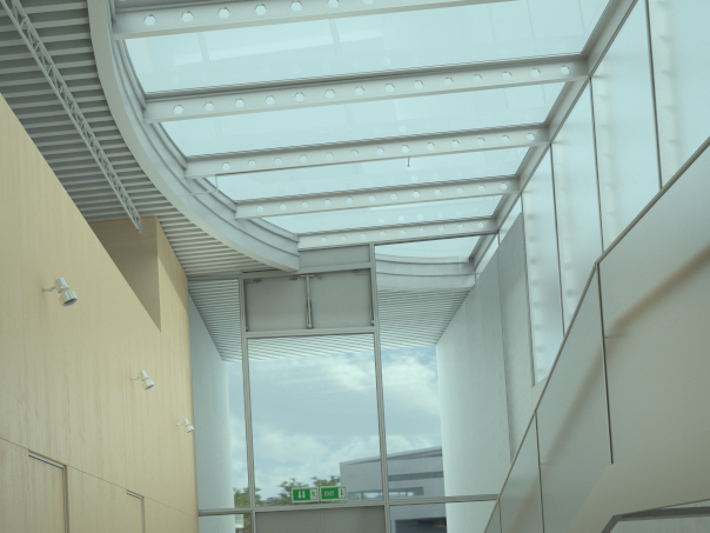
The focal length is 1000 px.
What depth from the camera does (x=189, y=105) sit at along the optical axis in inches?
417

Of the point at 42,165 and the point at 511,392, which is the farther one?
the point at 511,392

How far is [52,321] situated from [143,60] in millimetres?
3674

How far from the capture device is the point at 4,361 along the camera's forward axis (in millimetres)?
5708

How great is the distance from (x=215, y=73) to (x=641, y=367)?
6.84 metres

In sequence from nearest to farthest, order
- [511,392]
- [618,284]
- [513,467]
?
[618,284], [513,467], [511,392]

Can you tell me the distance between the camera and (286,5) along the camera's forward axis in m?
9.01

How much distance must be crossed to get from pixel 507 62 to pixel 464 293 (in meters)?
5.26

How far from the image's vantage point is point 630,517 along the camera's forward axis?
4.78 meters

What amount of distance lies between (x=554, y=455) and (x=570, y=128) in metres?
6.37

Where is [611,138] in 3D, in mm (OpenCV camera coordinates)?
(2463, -1176, 10082)

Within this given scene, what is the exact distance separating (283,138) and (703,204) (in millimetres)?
8598

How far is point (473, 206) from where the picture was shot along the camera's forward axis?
15.2 metres

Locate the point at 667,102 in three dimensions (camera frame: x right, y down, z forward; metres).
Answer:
(2.53, -1.27, 8.60)

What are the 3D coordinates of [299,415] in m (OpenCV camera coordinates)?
(-0.84, 2.20, 14.83)

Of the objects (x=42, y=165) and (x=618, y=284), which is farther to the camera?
(x=42, y=165)

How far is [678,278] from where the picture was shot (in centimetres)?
394

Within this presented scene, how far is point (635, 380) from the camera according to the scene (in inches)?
174

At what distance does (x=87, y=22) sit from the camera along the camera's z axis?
26.6ft

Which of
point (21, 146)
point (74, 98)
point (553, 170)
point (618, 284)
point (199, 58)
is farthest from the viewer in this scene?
point (553, 170)

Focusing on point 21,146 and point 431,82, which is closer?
point 21,146

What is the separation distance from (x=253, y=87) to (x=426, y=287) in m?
5.66

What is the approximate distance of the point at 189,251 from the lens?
555 inches
